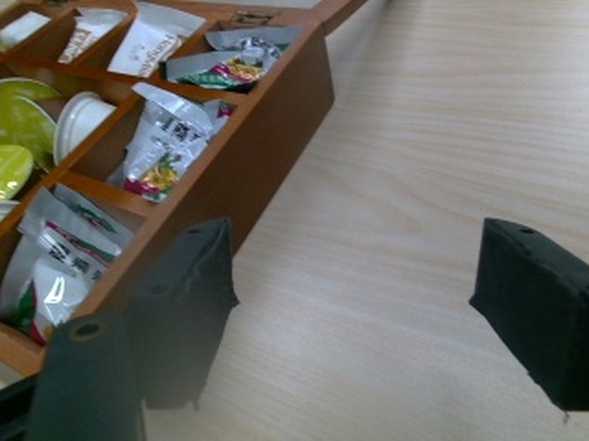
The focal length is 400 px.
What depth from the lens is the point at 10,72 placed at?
10.36 inches

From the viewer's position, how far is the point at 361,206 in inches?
7.73

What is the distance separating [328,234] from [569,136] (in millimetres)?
131

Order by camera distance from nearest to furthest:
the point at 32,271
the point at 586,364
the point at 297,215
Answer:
the point at 586,364, the point at 32,271, the point at 297,215

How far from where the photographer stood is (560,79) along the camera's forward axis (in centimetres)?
21.4

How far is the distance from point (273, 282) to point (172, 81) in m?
0.114

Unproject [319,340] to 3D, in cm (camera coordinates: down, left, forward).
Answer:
(4.9, -1.0, 16.3)

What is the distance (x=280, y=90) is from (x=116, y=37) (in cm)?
12.7

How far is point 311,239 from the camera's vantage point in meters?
0.191

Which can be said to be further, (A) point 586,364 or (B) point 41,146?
(B) point 41,146

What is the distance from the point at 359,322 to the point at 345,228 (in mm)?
47

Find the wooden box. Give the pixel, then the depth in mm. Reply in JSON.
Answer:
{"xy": [271, 138], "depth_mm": 194}

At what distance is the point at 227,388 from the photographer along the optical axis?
16.0 centimetres

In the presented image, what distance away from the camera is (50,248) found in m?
0.160

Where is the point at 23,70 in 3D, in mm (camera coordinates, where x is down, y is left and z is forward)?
(-93, 167, 256)

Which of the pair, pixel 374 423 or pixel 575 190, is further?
pixel 575 190

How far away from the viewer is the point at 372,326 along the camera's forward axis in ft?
0.528

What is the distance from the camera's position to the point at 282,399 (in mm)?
153
